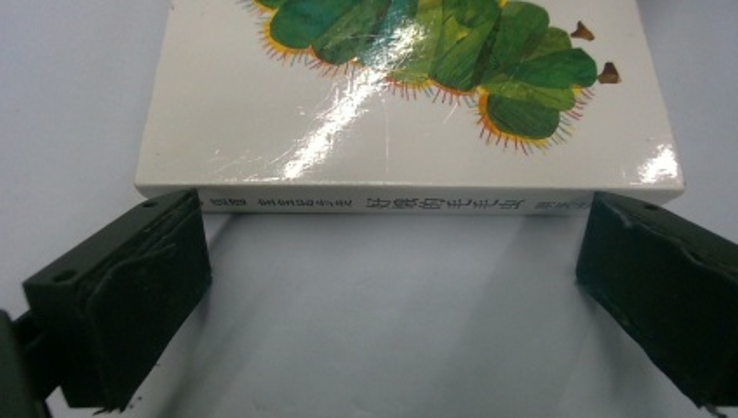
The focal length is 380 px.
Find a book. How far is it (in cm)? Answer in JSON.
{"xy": [409, 105], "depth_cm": 9.1}
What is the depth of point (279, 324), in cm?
8.7
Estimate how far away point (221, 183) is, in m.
0.083
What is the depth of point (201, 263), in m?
0.079
